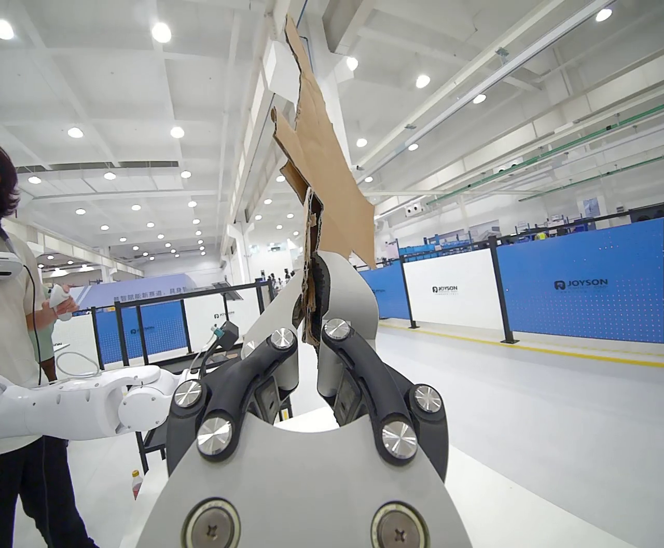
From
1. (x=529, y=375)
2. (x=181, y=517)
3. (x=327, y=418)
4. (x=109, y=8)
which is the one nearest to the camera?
(x=181, y=517)

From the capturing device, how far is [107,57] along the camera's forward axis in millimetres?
2614

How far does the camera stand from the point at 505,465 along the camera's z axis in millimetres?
1167

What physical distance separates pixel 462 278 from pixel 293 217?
146.97 inches

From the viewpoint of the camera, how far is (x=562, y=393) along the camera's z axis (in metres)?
1.598

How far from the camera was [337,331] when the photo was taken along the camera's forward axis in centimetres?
8.7

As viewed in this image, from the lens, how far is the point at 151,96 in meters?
3.184

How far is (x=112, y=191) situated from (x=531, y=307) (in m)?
6.532

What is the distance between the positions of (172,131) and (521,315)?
5.246 meters

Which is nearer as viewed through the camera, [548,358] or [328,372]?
[328,372]

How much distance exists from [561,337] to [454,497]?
3.068 metres

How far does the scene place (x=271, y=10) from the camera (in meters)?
2.722

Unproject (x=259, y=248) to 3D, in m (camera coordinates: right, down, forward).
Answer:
(-1.312, -0.432, 5.618)

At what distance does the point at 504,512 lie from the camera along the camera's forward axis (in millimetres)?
316

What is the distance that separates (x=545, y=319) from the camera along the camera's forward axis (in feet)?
7.818

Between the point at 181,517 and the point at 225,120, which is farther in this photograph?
the point at 225,120

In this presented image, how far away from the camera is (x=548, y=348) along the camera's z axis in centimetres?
230.4

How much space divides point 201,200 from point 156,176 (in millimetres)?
1119

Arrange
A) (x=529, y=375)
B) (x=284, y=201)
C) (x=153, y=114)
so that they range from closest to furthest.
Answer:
(x=529, y=375), (x=153, y=114), (x=284, y=201)

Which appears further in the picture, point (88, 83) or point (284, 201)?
point (284, 201)

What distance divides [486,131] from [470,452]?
513.3cm

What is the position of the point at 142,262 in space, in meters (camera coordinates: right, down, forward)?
(-3.941, -0.133, 5.648)

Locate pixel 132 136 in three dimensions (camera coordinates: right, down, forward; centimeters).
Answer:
(-276.1, -197.4, 365.4)
